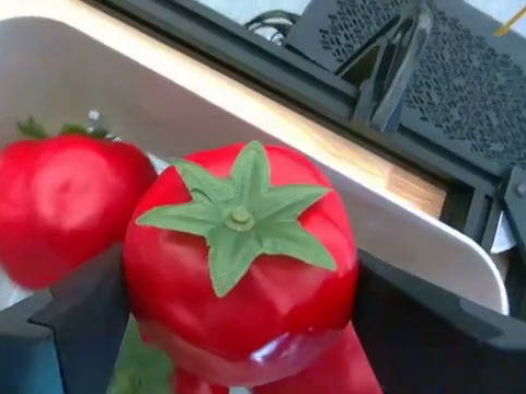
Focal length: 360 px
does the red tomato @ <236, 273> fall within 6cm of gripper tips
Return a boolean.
true
